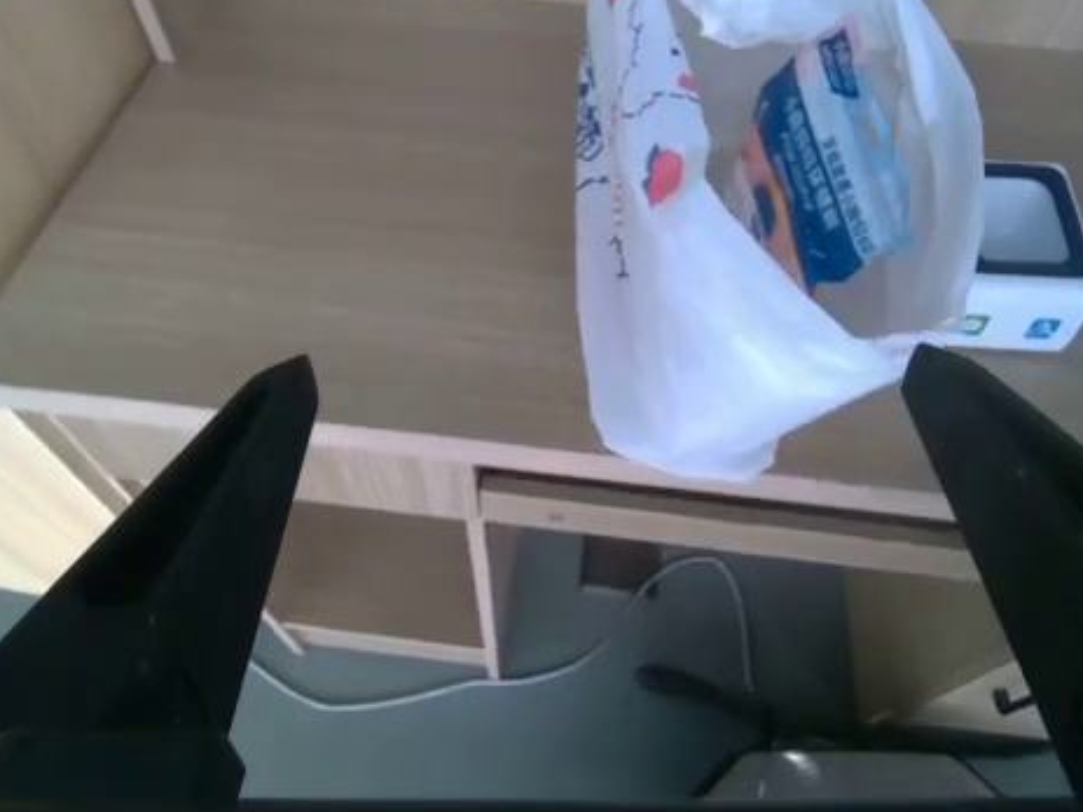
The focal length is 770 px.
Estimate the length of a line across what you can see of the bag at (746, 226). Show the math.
Real span ≈ 21.2 cm
Endpoints: (576, 226), (981, 226)
Span in the image = 981 − 576 = 405 px
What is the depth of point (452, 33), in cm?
67.8
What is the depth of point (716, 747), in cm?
102.2
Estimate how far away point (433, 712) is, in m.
1.039
